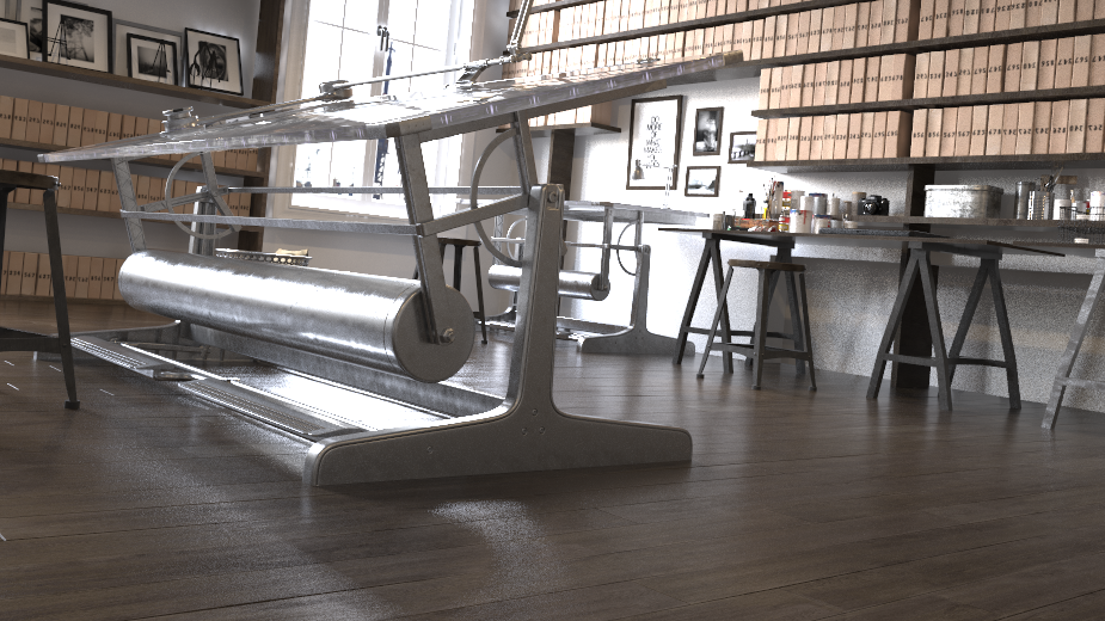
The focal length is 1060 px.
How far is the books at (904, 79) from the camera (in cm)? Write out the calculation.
Edge pixels: (903, 53), (901, 99)
Real size ~ 22.0 cm
Size in the image = sqrt((903 - 901)**2 + (99 - 53)**2) = 46 px
Depth = focal length * real size / size in the image = 1060 * 22.0 / 46 = 507.0 cm
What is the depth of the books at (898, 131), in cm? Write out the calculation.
Edge pixels: (899, 111), (896, 157)
Real size ~ 22.3 cm
Size in the image = sqrt((899 - 896)**2 + (157 - 111)**2) = 46 px
Depth = focal length * real size / size in the image = 1060 * 22.3 / 46 = 513.9 cm
